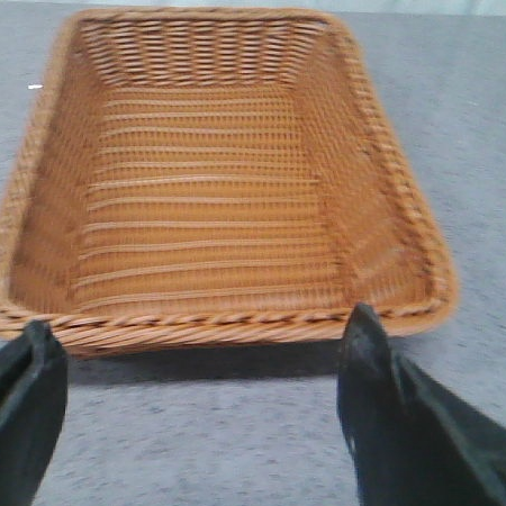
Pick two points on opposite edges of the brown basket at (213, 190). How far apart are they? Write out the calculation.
Physical span ≈ 24.3 cm
Edges: (6, 187), (405, 161)
Apparent span = sqrt((405 - 6)^2 + (187 - 161)^2) = 400 px
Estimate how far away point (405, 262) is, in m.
0.31
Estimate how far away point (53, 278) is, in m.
0.32
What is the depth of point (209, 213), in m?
0.39
